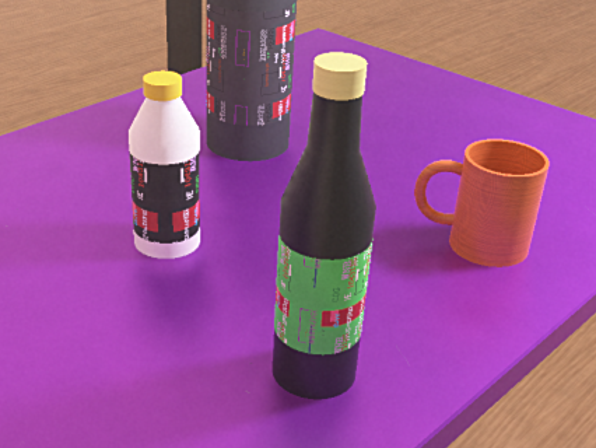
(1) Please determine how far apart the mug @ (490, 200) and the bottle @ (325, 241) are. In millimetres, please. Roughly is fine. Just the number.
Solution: 239
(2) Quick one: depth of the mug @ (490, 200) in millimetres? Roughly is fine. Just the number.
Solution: 726
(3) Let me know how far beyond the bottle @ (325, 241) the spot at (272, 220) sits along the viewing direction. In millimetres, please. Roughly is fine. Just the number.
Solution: 267
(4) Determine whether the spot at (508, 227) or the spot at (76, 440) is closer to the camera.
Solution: spot at (76, 440)
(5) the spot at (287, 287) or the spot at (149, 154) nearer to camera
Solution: spot at (287, 287)
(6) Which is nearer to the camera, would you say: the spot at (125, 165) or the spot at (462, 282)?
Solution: spot at (462, 282)
